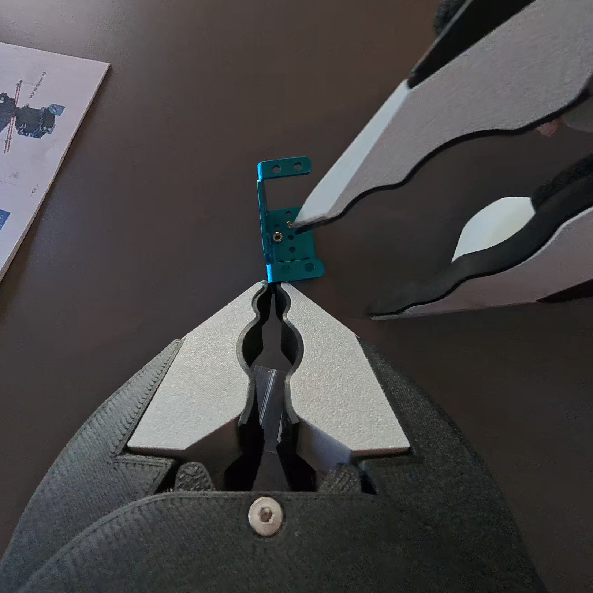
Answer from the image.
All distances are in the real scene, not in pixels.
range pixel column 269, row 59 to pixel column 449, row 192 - 6 inches.
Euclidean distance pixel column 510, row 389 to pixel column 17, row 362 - 10 inches.
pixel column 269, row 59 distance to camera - 8 inches.
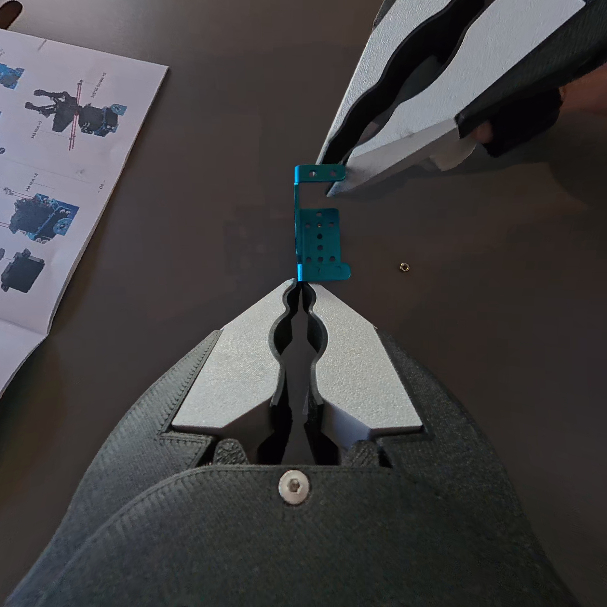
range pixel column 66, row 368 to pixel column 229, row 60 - 10 inches.
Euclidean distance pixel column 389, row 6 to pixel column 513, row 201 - 5 inches.
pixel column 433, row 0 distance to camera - 4 inches.
